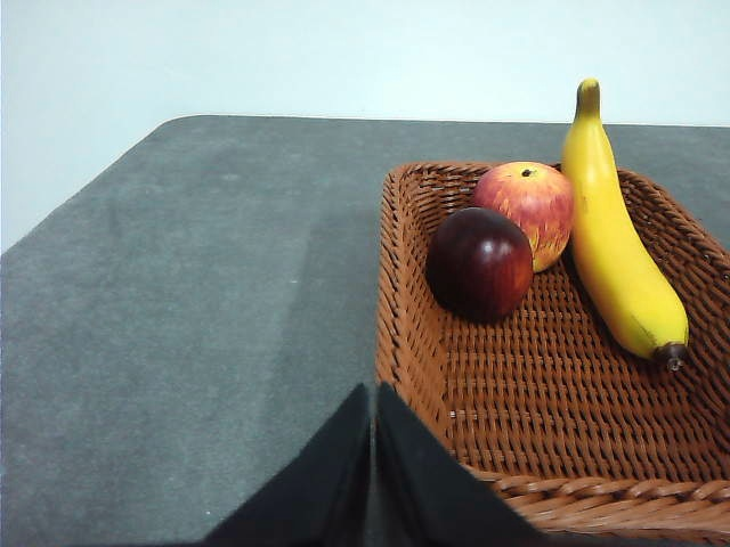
The point at 284,487 has a depth from the camera of 79 mm.
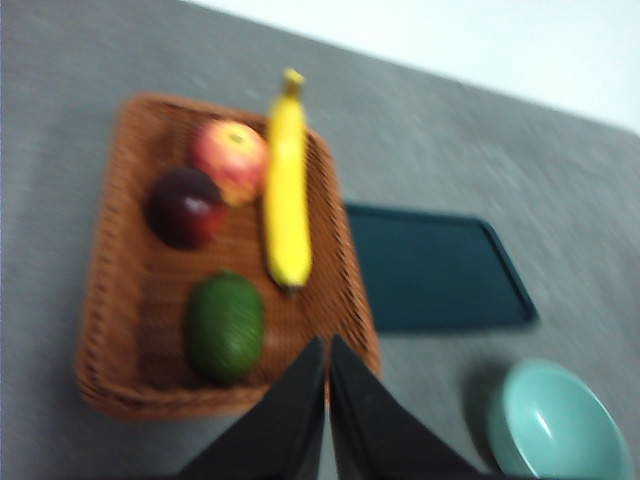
The dark red-purple fruit at 184,206 has a depth from the camera of 351 mm.
